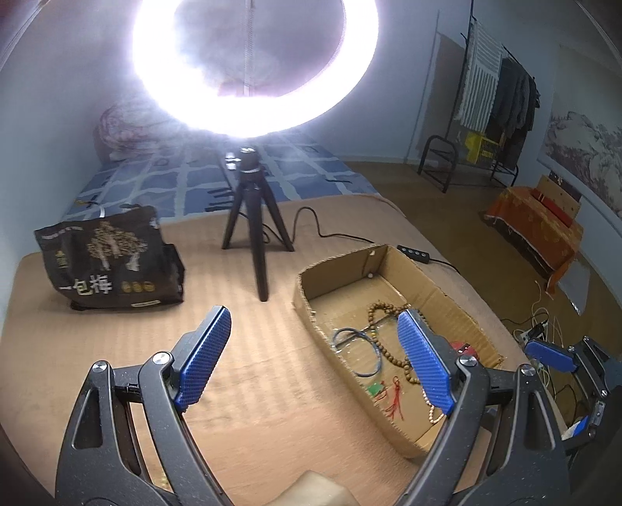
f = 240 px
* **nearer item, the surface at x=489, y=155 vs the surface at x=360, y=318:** The surface at x=360, y=318
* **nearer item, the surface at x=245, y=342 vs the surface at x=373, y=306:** The surface at x=245, y=342
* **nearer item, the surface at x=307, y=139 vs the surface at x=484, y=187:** The surface at x=307, y=139
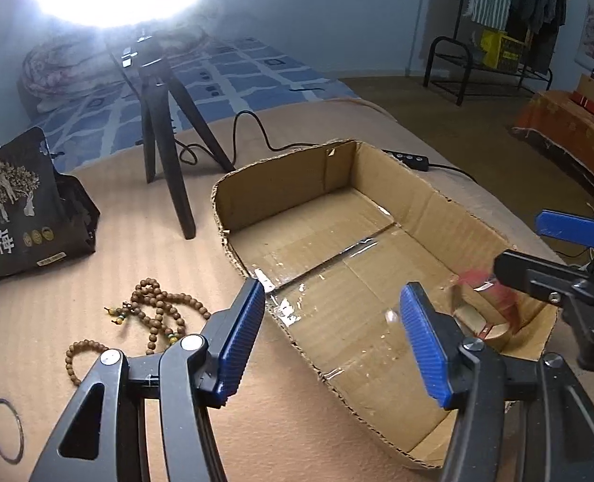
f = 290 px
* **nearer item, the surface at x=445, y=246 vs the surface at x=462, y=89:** The surface at x=445, y=246
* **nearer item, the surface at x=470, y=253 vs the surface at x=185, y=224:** The surface at x=470, y=253
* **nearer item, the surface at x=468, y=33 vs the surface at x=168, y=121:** The surface at x=168, y=121
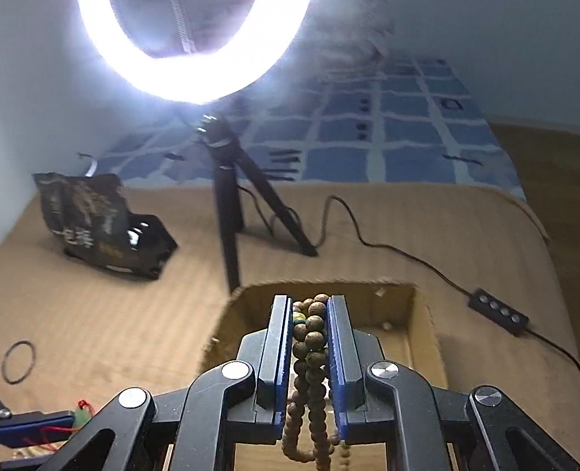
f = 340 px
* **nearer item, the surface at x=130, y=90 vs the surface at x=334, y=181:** The surface at x=334, y=181
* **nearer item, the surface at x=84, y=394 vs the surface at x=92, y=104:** The surface at x=84, y=394
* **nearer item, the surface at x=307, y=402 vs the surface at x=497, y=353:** The surface at x=307, y=402
